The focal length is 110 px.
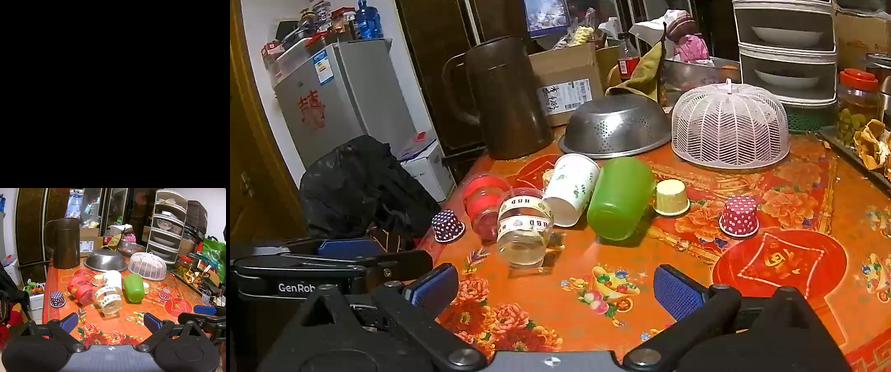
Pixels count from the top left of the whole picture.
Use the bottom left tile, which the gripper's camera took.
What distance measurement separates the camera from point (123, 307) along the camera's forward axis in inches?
13.62

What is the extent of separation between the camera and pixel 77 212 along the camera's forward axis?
0.890m

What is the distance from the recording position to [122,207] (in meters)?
1.136

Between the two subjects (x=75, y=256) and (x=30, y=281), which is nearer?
(x=75, y=256)

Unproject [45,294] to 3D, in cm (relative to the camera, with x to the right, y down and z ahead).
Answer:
(-24.3, 4.8, 33.9)

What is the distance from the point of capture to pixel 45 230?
0.409m

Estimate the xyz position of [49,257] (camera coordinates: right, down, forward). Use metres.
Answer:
(-0.674, -0.253, 1.036)

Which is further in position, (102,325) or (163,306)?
(163,306)

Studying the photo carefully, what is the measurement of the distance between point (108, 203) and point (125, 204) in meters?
0.208

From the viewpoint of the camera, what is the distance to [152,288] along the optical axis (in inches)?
18.59

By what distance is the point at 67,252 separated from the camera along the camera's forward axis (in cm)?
50.8

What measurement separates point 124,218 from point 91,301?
3.966ft

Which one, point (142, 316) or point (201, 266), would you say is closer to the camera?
point (142, 316)

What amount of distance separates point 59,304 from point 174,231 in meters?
0.773

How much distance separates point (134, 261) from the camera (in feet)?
1.880

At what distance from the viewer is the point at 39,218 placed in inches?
30.56

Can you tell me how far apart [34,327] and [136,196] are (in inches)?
60.94
